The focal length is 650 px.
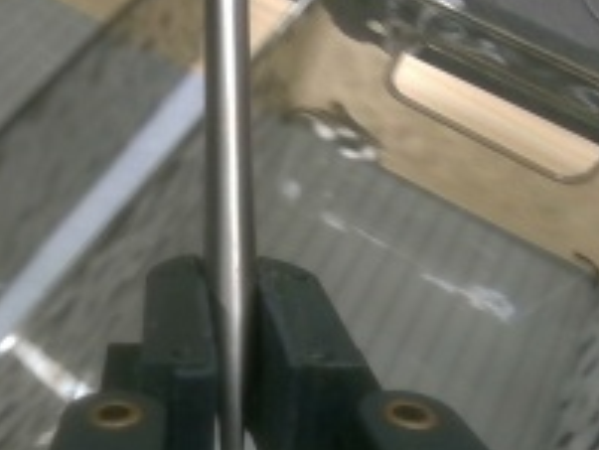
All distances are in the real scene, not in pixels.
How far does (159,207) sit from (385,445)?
0.446 ft

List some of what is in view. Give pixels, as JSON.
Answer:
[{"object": "thin metal stick", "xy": [224, 87]}]

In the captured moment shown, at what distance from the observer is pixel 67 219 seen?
249 millimetres

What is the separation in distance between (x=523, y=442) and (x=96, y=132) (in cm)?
19.4

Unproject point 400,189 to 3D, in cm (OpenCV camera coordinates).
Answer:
(4.2, -1.5, 29.9)

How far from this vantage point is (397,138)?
29.7 cm

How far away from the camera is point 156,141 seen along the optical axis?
0.921 ft

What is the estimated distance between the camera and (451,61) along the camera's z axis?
0.874ft

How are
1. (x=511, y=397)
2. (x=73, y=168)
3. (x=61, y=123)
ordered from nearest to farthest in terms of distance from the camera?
(x=61, y=123)
(x=73, y=168)
(x=511, y=397)

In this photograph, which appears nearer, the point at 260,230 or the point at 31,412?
the point at 31,412

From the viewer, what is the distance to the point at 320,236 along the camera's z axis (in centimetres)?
27.4

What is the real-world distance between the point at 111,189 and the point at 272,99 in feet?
0.248

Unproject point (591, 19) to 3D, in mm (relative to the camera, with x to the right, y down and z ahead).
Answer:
(622, -446, 1597)

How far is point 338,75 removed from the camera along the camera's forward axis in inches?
11.35

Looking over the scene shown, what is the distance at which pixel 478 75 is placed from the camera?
267 millimetres

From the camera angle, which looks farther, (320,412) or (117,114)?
(117,114)

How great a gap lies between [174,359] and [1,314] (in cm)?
17.4

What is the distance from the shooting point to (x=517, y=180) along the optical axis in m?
0.287
